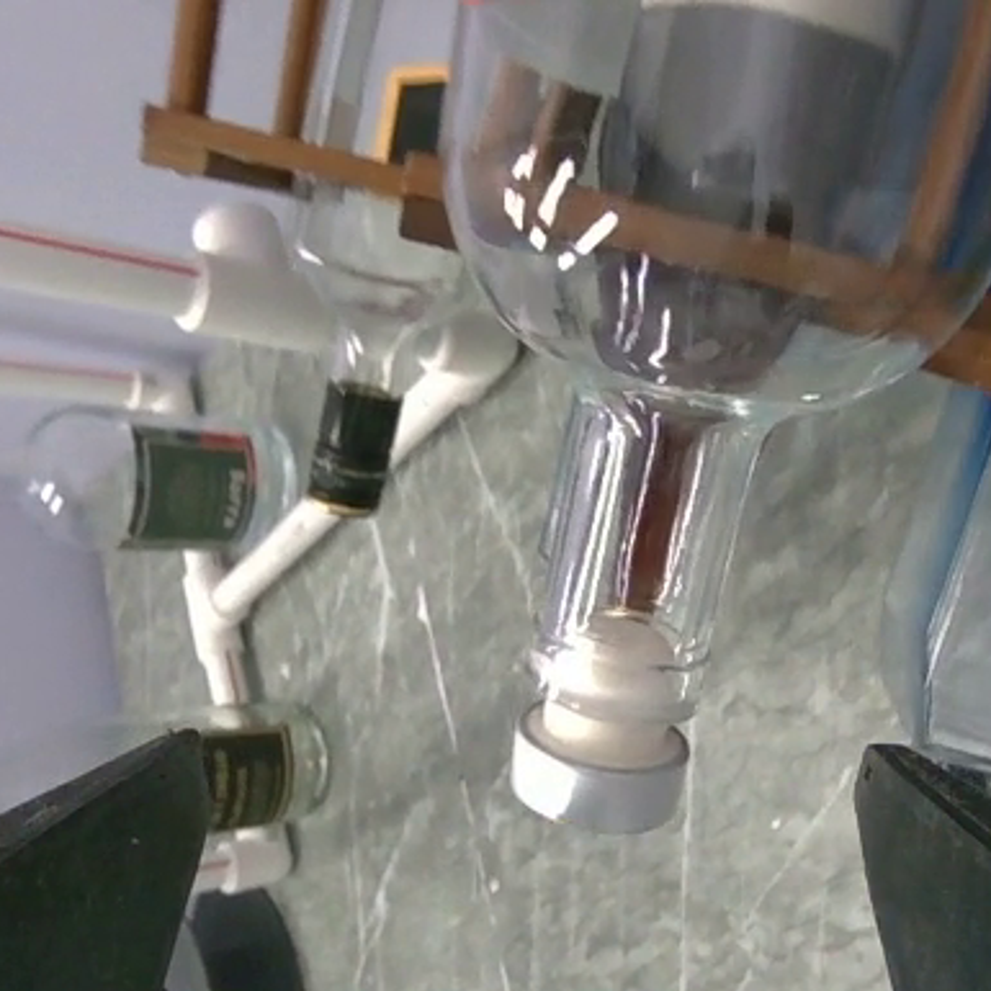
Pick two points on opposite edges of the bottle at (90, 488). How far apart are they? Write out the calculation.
Real span ~ 8.7 cm
Edges: (90, 407), (90, 546)
Span in the image = 546 - 407 = 139 px
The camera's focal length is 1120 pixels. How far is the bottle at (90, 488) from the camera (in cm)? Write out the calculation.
Depth = focal length * real span / span in the image = 1120 * 8.7 / 139 = 70.1 cm
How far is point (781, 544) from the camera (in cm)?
45.7
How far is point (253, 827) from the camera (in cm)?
72.2
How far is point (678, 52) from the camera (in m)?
0.150
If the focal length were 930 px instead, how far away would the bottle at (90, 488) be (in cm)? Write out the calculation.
Depth = focal length * real span / span in the image = 930 * 8.7 / 139 = 58.2 cm
